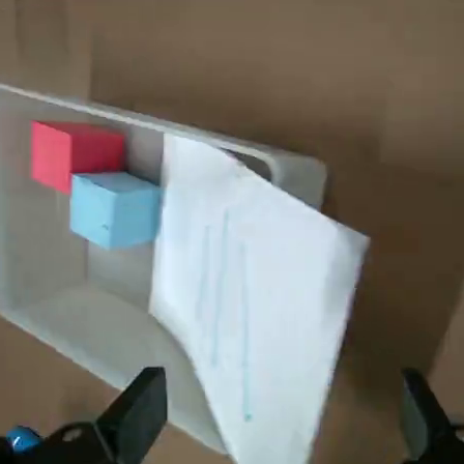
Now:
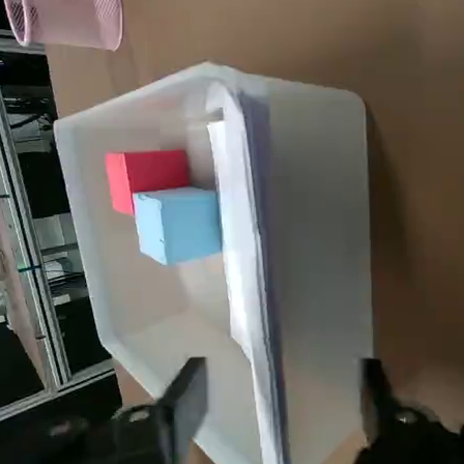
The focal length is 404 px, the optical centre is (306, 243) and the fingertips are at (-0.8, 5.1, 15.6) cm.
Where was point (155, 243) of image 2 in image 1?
[96, 228]
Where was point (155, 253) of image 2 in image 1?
[94, 236]
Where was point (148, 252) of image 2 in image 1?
[83, 233]
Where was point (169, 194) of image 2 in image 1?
[114, 182]
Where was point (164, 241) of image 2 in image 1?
[109, 229]
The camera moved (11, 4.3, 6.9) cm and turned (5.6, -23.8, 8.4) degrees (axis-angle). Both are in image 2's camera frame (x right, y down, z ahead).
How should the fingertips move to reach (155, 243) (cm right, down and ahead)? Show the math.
Match in image 1: (96, 228)
Lens distortion: small
Without the rotation = (96, 228) rotated by (-5.6, 23.8, -8.4) degrees = (282, 283)
Disparity in x = 282 - 155 = 127 px
Pixels from centre = 282 - 306 = -24 px
Depth = (focal length × move right - pixels from centre × move ahead) / disparity = (404 × 11 - (-24) × 6.9) / 127 = (4444 - (-165.6)) / 127 = 4609.6 / 127 = 36.3 cm
Right of the camera = (x - centre x) × depth / focal length = (155 - 306) × 36.3 / 404 = -13.6 cm
Down from the camera = (y - centre y) × depth / focal length = (243 - 243) × 36.3 / 404 = 0.0 cm
From the fingertips = (right, down, depth) - fingertips = (-13.6, 0.0, 36.3) - (-0.8, 5.1, 15.6) = (-12.8, -5.1, 20.7) cm
Between the fingers? no
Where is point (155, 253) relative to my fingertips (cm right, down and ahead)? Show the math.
Match in image 1: (94, 236)
Lens distortion: small
Without the rotation = (94, 236) rotated by (-5.6, 23.8, -8.4) degrees = (281, 291)
Disparity in x = 281 - 155 = 126 px
Pixels from centre = 281 - 306 = -25 px
Depth = (focal length × move right - pixels from centre × move ahead) / disparity = (404 × 11 - (-25) × 6.9) / 126 = (4444 - (-172.5)) / 126 = 4616.5 / 126 = 36.6 cm
Right of the camera = (x - centre x) × depth / focal length = (155 - 306) × 36.6 / 404 = -13.7 cm
Down from the camera = (y - centre y) × depth / focal length = (253 - 243) × 36.6 / 404 = 0.9 cm
From the fingertips = (right, down, depth) - fingertips = (-13.7, 0.9, 36.6) - (-0.8, 5.1, 15.6) = (-12.9, -4.2, 21.0) cm
Between the fingers? no
